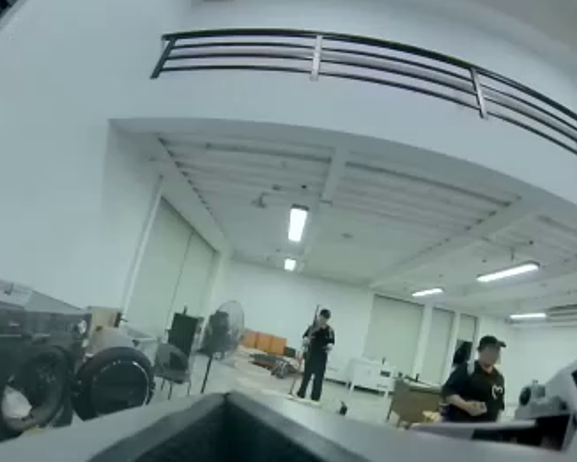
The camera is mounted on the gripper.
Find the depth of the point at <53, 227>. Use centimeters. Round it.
Approximately 151 cm.
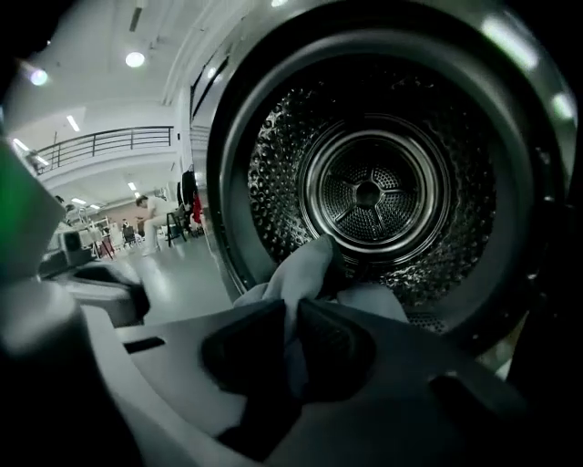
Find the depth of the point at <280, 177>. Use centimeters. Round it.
Approximately 49 cm.
